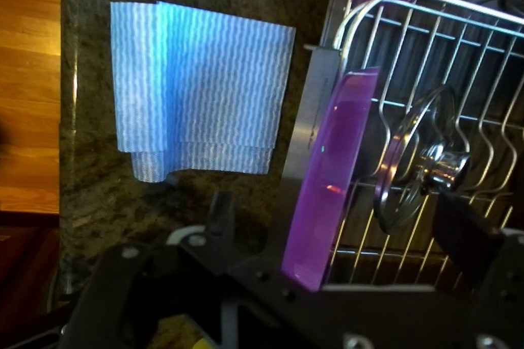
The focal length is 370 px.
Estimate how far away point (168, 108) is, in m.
0.35
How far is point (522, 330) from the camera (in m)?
0.07
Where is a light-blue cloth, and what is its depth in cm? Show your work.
Position in the image: (202, 60)
Endpoints: (114, 92), (284, 92)
Apparent span = 284 - 114 = 170 px
True span ~ 16.6 cm
Depth = focal length * true span / apparent span = 370 * 16.6 / 170 = 36.1 cm
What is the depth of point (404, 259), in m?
0.46
